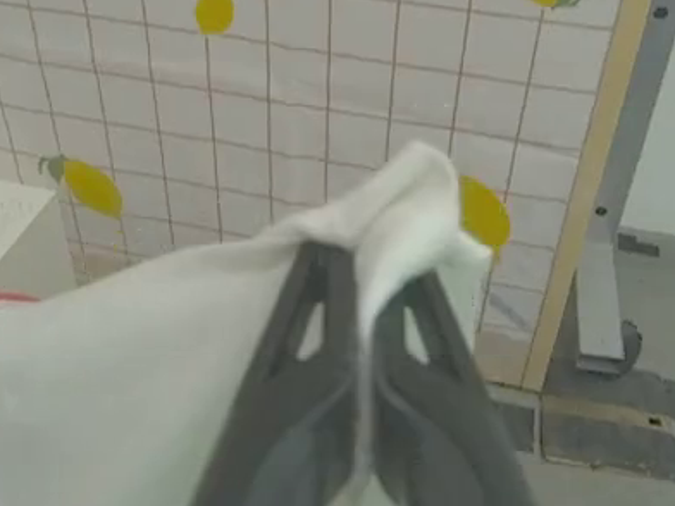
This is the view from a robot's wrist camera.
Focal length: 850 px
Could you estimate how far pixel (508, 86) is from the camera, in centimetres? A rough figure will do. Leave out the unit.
55

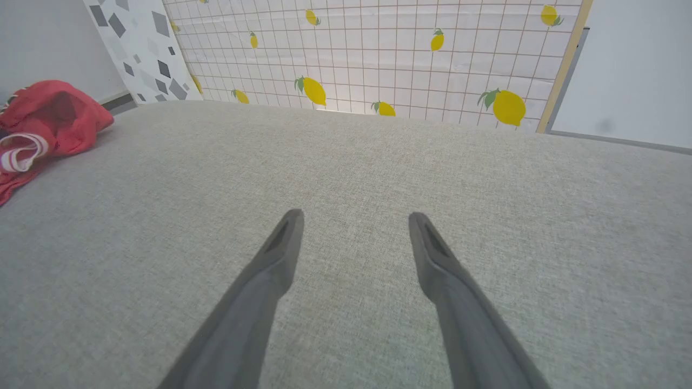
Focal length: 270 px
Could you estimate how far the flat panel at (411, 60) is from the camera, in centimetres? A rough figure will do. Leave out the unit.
66

